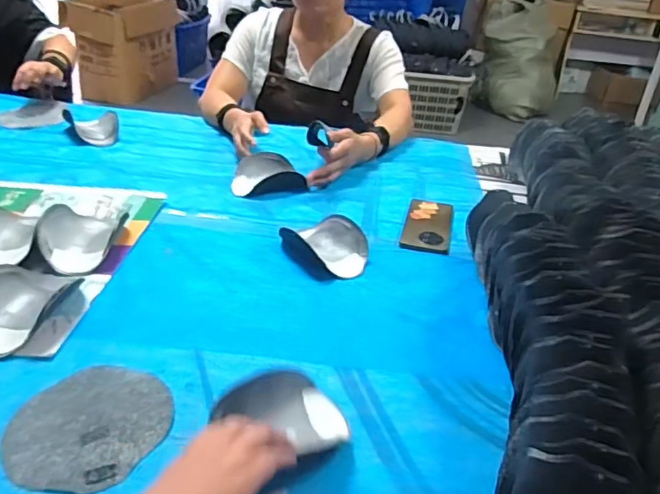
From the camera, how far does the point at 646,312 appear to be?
0.583 meters

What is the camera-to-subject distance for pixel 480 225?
0.815 m

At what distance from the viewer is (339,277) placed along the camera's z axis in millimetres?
769

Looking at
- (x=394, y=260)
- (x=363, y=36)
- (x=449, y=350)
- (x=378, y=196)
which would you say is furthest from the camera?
(x=363, y=36)

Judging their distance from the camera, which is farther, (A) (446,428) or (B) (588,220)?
(B) (588,220)

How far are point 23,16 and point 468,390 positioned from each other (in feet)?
4.697

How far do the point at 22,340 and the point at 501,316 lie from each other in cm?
54.1

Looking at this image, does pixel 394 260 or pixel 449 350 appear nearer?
pixel 449 350

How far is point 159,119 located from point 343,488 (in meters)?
0.960

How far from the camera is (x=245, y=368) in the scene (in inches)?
24.22

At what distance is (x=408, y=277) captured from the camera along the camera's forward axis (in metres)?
0.782

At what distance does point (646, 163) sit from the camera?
0.868 metres

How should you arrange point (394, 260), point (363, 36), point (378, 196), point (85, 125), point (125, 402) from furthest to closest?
1. point (363, 36)
2. point (85, 125)
3. point (378, 196)
4. point (394, 260)
5. point (125, 402)

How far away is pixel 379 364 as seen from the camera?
0.637 metres

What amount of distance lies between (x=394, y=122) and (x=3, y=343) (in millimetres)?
868

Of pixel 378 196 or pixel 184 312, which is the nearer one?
pixel 184 312

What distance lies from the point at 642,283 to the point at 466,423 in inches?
9.61

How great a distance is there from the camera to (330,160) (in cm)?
100.1

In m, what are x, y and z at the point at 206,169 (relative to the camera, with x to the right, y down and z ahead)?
(-0.235, -0.149, 1.063)

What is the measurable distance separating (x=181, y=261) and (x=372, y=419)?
1.184 ft

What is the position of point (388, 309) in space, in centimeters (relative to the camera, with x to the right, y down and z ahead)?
(7.6, 8.1, 71.5)

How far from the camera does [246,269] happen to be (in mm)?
771

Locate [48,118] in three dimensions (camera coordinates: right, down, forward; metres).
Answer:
(-0.618, -0.283, 1.230)
